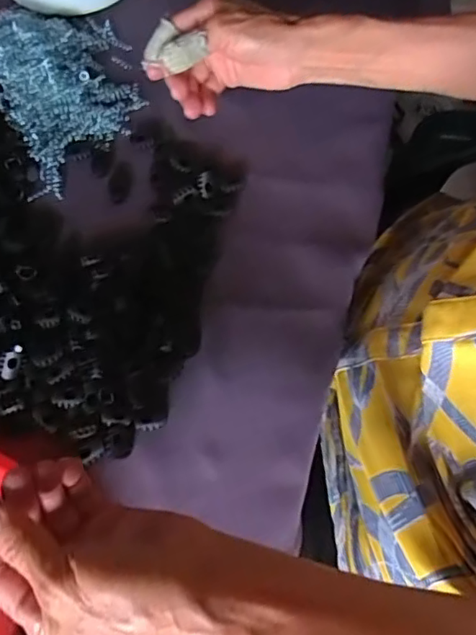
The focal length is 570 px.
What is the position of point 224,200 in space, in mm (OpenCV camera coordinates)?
(-11, -95, 446)

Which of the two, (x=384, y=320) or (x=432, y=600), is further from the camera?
(x=384, y=320)

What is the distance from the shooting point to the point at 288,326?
0.421 metres

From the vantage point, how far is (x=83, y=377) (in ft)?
1.338

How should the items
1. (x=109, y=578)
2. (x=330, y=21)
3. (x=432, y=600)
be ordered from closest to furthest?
(x=109, y=578) < (x=432, y=600) < (x=330, y=21)

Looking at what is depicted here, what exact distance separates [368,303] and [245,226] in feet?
0.368

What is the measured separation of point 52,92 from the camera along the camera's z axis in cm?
45.5

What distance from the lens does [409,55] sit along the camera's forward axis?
0.398 meters

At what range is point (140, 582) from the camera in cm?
27.7

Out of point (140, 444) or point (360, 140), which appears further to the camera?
point (360, 140)

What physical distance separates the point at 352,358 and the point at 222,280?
11.2 cm

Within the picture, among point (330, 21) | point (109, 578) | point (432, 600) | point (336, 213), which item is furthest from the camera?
point (336, 213)

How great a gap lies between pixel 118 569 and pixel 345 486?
21.7 centimetres

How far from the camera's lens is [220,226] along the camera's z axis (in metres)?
0.441

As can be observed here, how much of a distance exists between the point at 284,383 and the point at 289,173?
0.171 metres

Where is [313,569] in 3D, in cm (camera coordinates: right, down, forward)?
(3.8, 12.5, 31.5)

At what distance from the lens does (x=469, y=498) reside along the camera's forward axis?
0.336 m

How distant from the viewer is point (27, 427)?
1.309 feet

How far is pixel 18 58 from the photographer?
0.448 meters

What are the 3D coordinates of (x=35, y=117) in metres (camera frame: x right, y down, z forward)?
(-0.169, -0.167, 0.453)

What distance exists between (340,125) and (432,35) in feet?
0.342

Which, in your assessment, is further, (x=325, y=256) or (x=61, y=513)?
(x=325, y=256)

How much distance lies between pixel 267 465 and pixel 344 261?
0.156 meters
